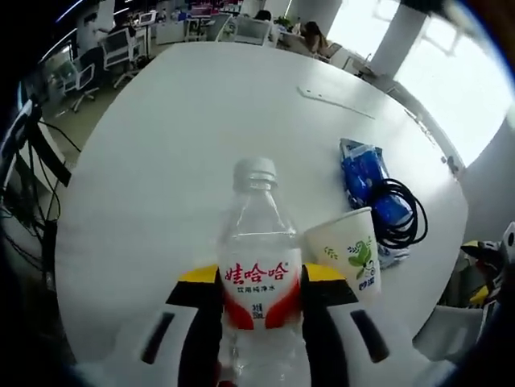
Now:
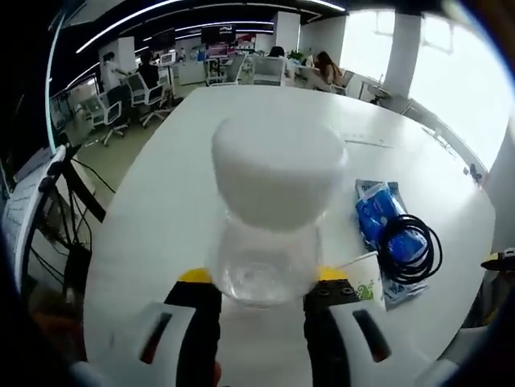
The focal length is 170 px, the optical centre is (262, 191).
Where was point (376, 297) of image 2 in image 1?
[374, 256]
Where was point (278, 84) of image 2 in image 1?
[260, 45]
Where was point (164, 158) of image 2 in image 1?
[136, 108]
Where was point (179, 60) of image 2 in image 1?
[158, 20]
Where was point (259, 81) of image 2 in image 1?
[240, 41]
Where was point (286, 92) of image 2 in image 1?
[269, 52]
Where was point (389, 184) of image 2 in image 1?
[375, 148]
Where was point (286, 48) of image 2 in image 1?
[274, 13]
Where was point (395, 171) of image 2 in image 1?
[377, 140]
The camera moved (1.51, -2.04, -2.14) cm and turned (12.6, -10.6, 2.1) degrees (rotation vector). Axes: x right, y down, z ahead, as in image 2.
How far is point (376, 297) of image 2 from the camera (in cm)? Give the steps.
Match in image 1: (374, 256)
Lens distortion: too large to triangulate
Depth by eye ≈ 10.3 cm
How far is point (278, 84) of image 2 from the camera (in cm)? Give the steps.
Match in image 1: (260, 45)
Lens distortion: too large to triangulate
Depth by eye ≈ 200.2 cm
